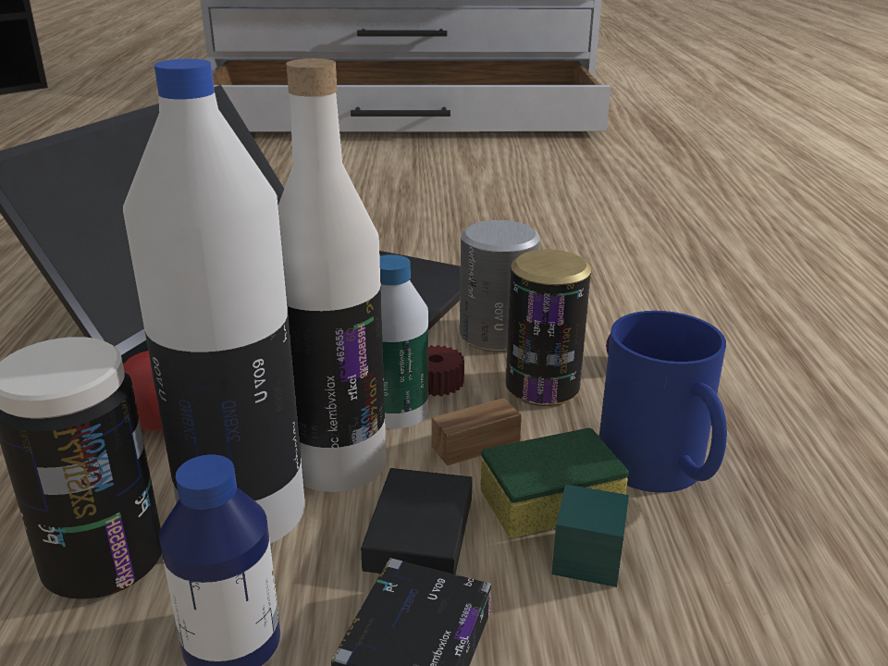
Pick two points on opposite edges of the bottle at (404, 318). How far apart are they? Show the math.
Actual size: about 14.3 cm
Edges: (402, 256), (408, 426)
Size in the image = sqrt((408 - 402)^2 + (426 - 256)^2) = 170 px
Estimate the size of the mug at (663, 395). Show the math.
Actual size: about 13.6 cm
Edges: (663, 311), (663, 491)
Size in the image = 491 - 311 = 180 px
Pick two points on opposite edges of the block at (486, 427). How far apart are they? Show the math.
Actual size: about 7.3 cm
Edges: (432, 443), (521, 418)
Size in the image = sqrt((521 - 432)^2 + (443 - 418)^2) = 92 px
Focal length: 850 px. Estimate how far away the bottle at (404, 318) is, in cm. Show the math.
Depth = focal length * actual size / size in the image = 850 * 14.3 / 170 = 71.5 cm
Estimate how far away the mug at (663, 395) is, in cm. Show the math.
Depth = focal length * actual size / size in the image = 850 * 13.6 / 180 = 64.2 cm
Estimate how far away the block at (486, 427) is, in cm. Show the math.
Depth = focal length * actual size / size in the image = 850 * 7.3 / 92 = 67.4 cm
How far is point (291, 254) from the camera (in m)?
0.542
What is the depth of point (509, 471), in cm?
58.9
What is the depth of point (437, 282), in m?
0.926
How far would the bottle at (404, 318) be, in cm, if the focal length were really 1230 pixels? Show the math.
Depth = focal length * actual size / size in the image = 1230 * 14.3 / 170 = 103.5 cm
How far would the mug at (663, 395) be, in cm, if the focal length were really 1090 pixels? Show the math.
Depth = focal length * actual size / size in the image = 1090 * 13.6 / 180 = 82.4 cm
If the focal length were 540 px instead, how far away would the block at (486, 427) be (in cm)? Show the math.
Depth = focal length * actual size / size in the image = 540 * 7.3 / 92 = 42.8 cm
